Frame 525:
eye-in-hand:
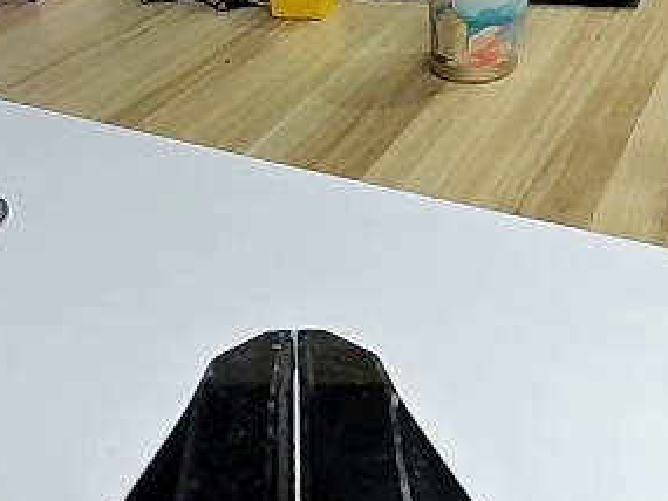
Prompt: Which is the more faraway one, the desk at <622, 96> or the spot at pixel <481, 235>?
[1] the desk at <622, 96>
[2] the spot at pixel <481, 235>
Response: 1

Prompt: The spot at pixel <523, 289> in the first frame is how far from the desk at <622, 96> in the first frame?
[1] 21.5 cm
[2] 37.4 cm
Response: 1

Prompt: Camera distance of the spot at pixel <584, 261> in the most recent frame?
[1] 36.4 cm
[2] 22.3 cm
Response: 1

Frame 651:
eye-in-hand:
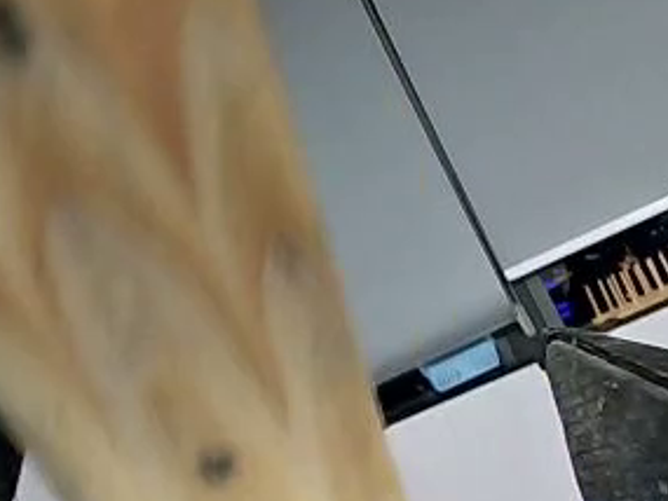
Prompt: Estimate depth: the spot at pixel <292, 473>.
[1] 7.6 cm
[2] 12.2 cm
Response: 1

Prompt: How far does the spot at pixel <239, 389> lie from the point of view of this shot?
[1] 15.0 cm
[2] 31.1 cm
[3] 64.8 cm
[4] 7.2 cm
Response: 4

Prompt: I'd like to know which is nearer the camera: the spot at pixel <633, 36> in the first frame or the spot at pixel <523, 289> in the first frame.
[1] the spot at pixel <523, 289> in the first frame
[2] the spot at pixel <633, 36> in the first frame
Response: 1

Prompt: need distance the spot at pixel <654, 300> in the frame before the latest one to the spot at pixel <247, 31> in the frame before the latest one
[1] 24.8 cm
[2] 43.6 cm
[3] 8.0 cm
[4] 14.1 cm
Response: 2

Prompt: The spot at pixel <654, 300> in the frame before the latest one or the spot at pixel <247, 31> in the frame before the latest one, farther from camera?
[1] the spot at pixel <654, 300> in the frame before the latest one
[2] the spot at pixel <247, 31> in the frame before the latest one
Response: 2

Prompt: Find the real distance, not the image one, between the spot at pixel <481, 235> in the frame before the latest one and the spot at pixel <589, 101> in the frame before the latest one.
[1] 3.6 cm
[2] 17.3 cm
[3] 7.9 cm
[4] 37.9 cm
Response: 2

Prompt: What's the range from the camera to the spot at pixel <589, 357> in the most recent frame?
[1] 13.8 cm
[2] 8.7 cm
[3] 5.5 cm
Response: 2

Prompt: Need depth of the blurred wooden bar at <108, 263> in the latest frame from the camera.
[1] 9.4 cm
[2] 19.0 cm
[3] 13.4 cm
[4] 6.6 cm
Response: 4

